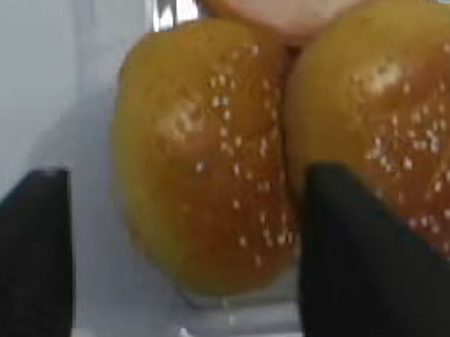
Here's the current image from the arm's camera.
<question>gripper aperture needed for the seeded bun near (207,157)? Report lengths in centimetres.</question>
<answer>My estimate is 5 cm.</answer>
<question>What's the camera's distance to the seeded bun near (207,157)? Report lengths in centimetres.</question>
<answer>It's about 25 cm away.</answer>
